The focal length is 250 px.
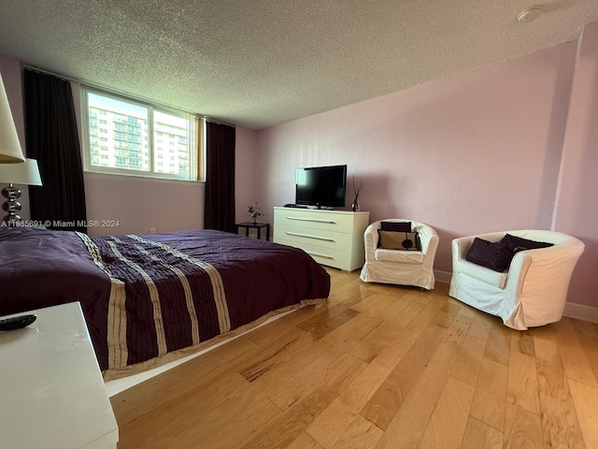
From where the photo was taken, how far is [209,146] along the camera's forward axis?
13.8ft

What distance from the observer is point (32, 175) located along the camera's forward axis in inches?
89.5

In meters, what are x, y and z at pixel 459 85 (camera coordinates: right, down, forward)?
(1.75, -1.51, 2.68)

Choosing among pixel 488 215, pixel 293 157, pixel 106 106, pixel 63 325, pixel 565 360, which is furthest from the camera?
pixel 293 157

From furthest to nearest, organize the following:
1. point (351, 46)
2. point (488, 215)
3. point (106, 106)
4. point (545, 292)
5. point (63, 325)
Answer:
1. point (106, 106)
2. point (488, 215)
3. point (351, 46)
4. point (545, 292)
5. point (63, 325)

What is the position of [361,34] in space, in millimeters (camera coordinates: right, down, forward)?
(512, -1566, 2029)

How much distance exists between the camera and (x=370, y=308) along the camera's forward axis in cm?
214

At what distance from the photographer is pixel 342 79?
2812 millimetres

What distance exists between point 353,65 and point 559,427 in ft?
9.60

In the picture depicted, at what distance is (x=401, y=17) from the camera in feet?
6.05

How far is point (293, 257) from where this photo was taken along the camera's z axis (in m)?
1.92

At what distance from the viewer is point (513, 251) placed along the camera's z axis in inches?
83.0

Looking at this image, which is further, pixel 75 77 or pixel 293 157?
pixel 293 157

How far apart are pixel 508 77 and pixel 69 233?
4242 millimetres

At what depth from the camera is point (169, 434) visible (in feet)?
3.21

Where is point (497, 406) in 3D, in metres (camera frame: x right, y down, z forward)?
(0.92, 0.85, 1.15)

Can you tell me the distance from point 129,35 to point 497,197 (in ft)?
12.2

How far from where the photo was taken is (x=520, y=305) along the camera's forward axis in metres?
1.81

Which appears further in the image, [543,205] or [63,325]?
[543,205]

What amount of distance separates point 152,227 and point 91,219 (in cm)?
71

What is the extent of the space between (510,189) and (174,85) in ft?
12.7

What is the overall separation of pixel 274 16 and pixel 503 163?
2.52 m
